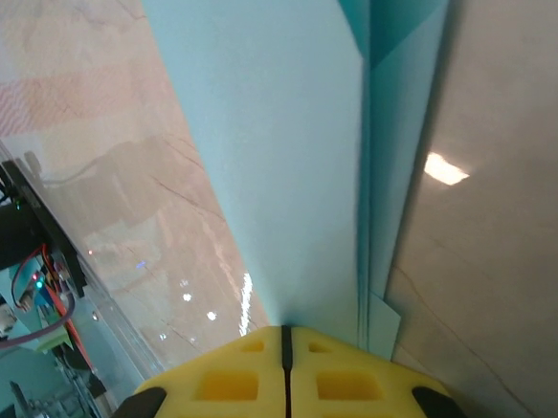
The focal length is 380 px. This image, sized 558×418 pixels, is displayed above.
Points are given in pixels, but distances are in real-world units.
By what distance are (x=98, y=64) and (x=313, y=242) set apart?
0.10 metres

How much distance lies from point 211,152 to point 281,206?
2.3cm

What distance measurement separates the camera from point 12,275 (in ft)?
1.28

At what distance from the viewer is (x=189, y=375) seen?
0.220ft

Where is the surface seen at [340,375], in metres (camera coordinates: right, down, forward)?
(0.011, 0.031, 0.069)

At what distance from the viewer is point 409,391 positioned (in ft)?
0.20

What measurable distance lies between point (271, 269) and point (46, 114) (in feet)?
0.62

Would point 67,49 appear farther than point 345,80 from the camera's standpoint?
Yes

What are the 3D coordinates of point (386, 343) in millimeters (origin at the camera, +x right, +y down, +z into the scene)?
(20, 25, 70)

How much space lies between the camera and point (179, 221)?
0.12 metres

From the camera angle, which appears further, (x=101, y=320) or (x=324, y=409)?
(x=101, y=320)

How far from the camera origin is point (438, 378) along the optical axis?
0.211 ft

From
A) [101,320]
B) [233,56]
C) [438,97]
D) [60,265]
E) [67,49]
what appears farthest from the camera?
[60,265]

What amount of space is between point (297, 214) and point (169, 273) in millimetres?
97

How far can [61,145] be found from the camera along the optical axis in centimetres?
21.0

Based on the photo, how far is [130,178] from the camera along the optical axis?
144 mm

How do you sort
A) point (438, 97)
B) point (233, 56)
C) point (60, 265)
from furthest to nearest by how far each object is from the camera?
point (60, 265)
point (233, 56)
point (438, 97)

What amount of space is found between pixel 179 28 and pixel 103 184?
0.402 ft

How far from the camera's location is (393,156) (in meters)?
0.05

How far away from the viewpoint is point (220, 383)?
0.230 ft

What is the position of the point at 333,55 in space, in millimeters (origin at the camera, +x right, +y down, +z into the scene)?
(8, -22, 52)

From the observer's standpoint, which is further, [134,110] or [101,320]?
[101,320]

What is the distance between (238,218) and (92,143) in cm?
10.9
